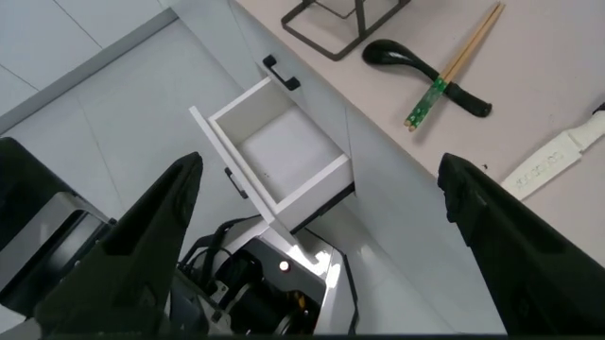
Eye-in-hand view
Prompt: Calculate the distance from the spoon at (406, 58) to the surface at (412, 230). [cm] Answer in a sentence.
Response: The Euclidean distance from the spoon at (406, 58) to the surface at (412, 230) measures 33.4 cm.

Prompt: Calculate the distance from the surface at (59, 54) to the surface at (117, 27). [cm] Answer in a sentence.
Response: The Euclidean distance from the surface at (59, 54) to the surface at (117, 27) measures 30.9 cm.

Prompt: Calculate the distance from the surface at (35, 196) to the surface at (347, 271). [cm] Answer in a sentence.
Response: The Euclidean distance from the surface at (35, 196) to the surface at (347, 271) measures 69.7 cm.

